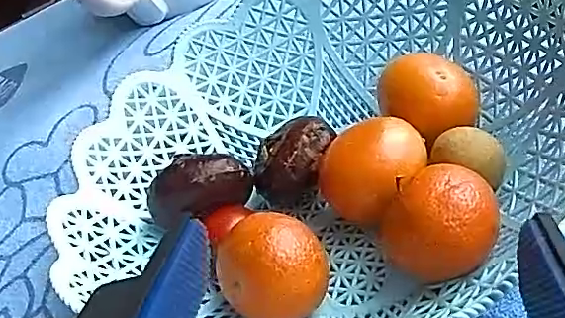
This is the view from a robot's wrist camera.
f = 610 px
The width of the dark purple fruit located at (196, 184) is 2.3 cm.
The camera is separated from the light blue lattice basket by 30.2 cm.
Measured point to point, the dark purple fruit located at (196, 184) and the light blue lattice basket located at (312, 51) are 10.5 cm apart.
